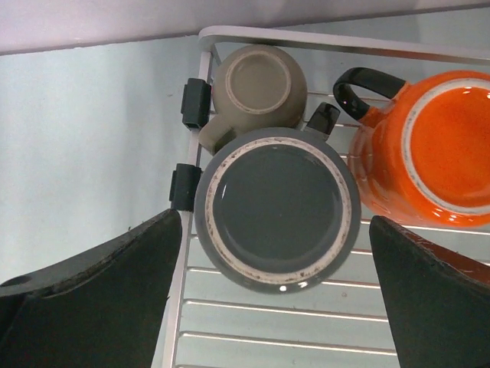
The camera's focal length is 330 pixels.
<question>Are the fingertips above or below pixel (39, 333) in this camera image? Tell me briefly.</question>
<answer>In the camera image, the fingertips are above pixel (39, 333).</answer>
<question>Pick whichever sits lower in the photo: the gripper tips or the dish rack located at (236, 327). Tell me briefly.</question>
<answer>In the photo, the dish rack located at (236, 327) appears lower than the gripper tips.</answer>
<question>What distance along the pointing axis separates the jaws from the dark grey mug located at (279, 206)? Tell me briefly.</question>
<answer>About 1.3 cm along the axis.</answer>
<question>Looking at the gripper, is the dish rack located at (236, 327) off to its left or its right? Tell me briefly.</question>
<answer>I'm going with left.</answer>
